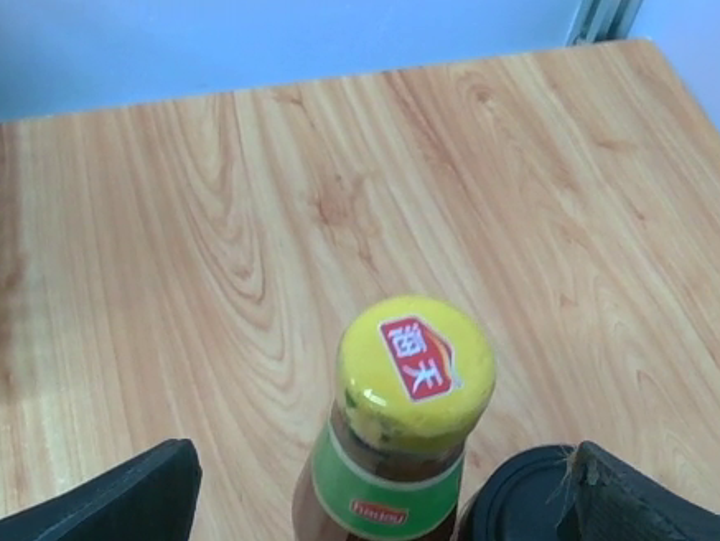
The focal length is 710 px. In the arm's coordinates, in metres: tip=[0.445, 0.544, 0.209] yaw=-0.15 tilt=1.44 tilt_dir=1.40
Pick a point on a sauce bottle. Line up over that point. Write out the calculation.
Sauce bottle: at (374, 500)
Where the gripper would land: (377, 457)
Error right in the picture ≈ 0.003 m
Error up in the picture ≈ 0.000 m
Picture right, in the arm's axes = (cos(yaw), sin(yaw)) = (cos(-0.15), sin(-0.15)) = (0.989, -0.149)
Picture up, in the arm's axes = (-sin(yaw), cos(yaw)) = (0.149, 0.989)
Move = error right × picture right + error up × picture up = 0.003 × (0.989, -0.149) + 0.000 × (0.149, 0.989) = (0.003, 0.000) m
Target = tip + move = (0.445, 0.544) + (0.003, 0.000) = (0.448, 0.544) m
Length of the move = √(0.003² + 0.000²) = 0.003 m
Lined up to begin with (within 0.02 m)? 0.003 < 0.02, so yes
